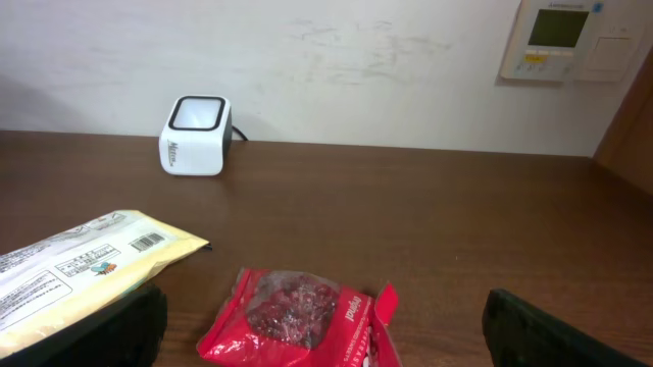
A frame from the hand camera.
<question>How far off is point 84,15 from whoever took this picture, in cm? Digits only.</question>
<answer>52</answer>
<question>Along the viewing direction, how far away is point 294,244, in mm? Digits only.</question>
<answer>374</answer>
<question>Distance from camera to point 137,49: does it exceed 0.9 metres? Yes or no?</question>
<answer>No.</answer>
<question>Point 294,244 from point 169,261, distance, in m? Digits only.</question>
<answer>0.13</answer>
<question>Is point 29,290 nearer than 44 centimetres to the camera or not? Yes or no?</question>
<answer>Yes.</answer>
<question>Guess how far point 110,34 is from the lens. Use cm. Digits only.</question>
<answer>53</answer>
